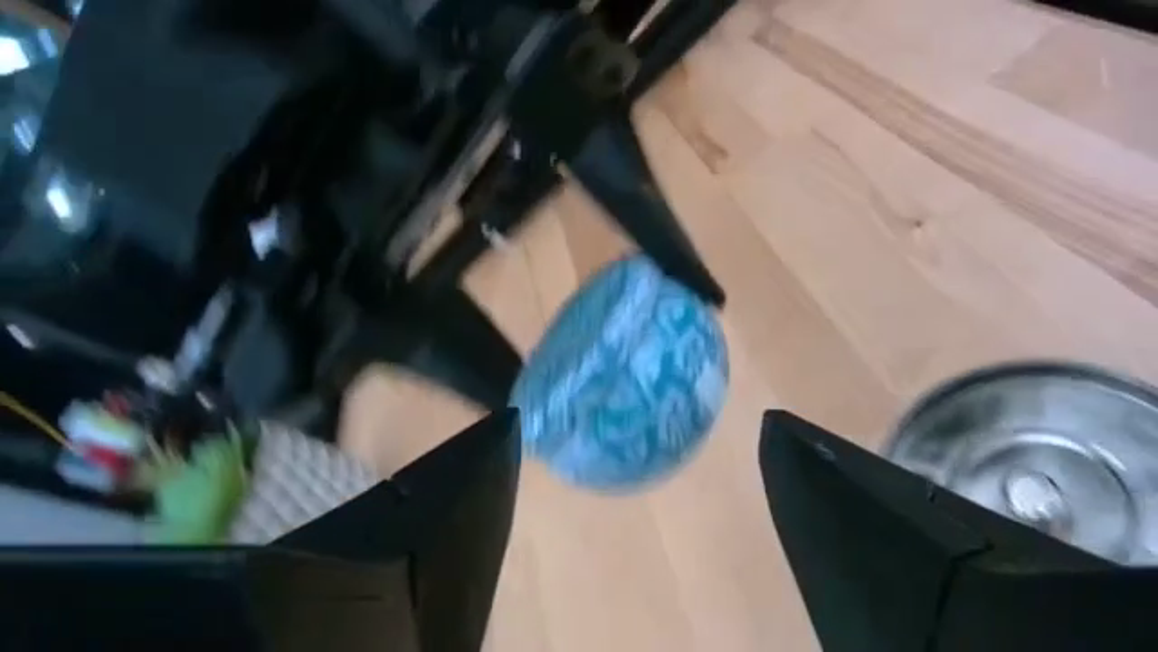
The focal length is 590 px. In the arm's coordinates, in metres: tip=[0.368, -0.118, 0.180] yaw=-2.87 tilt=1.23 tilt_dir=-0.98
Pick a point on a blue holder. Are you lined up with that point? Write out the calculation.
Blue holder: pixel (623, 393)
Where the gripper would land if it went straight down: below the picture
Gap right in the picture ≈ -0.012 m
Gap up in the picture ≈ 0.023 m
Picture right, in the arm's axes = (cos(yaw), sin(yaw)) = (cos(-2.87), sin(-2.87)) = (-0.963, -0.268)
Picture up, in the arm's axes = (-sin(yaw), cos(yaw)) = (0.268, -0.963)
Move = gap right × picture right + gap up × picture up = -0.012 × (-0.963, -0.268) + 0.023 × (0.268, -0.963) = (0.018, -0.019) m
New position = tip + move = (0.368, -0.118) + (0.018, -0.019) = (0.386, -0.137) m
Distance to move = √(0.018² + (-0.019)²) = 0.026 m
Lined up (within 0.02 m)? 0.026 ≥ 0.02, so no
